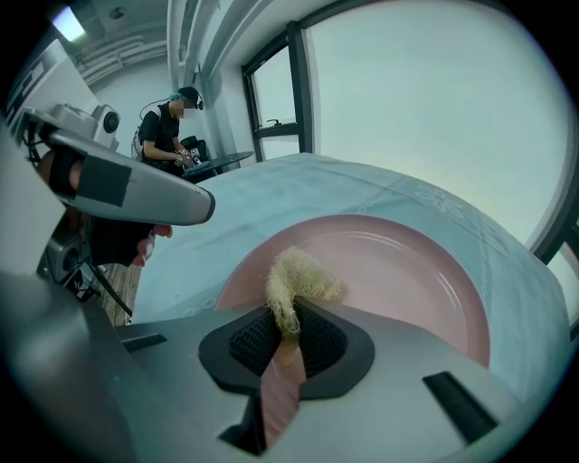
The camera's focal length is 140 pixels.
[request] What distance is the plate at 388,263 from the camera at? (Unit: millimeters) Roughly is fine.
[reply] 142 mm
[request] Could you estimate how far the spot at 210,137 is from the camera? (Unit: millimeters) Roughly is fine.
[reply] 1740 mm
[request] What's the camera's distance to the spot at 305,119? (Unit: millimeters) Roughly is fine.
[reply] 876 mm
